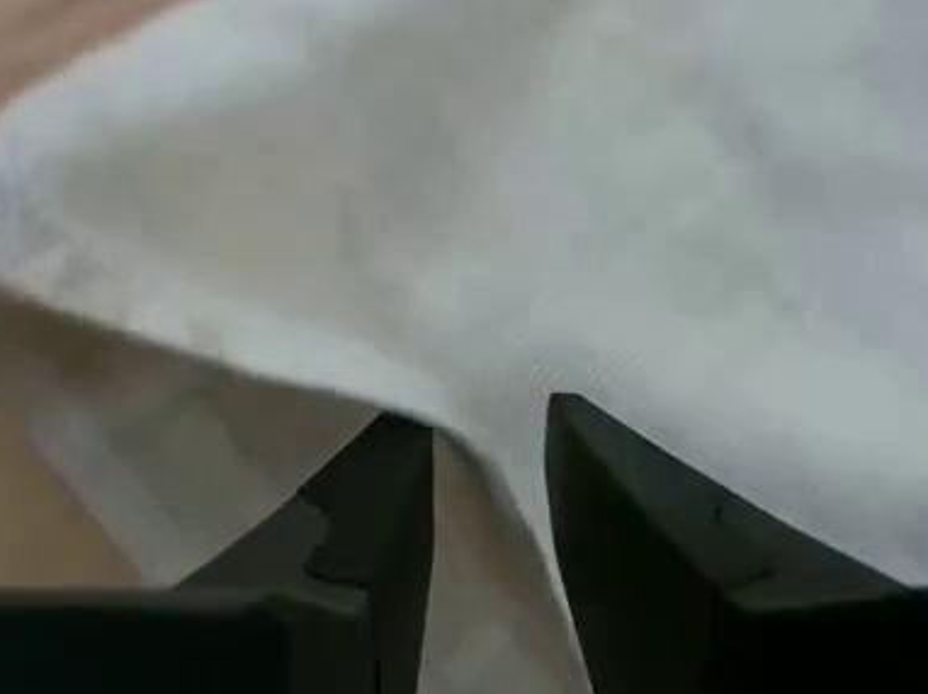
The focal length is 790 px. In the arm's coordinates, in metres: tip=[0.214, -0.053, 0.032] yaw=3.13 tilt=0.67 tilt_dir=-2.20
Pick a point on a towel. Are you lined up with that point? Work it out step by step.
Towel: at (467, 440)
Going straight down, the gripper lands at: (391, 428)
Gap right in the image ≈ 0.015 m
Gap up in the image ≈ -0.002 m
Image right, in the arm's axes = (cos(yaw), sin(yaw)) = (cos(3.13), sin(3.13)) = (-1.000, 0.012)
Image up, in the arm's axes = (-sin(yaw), cos(yaw)) = (-0.012, -1.000)
Move = gap right × image right + gap up × image up = 0.015 × (-1.000, 0.012) + (-0.002) × (-0.012, -1.000) = (-0.015, 0.002) m
Goal = tip + move = (0.214, -0.053) + (-0.015, 0.002) = (0.199, -0.051) m
Length of the move = √((-0.015)² + 0.002²) = 0.015 m
Lined up (within 0.02 m)? 0.015 < 0.02, so yes
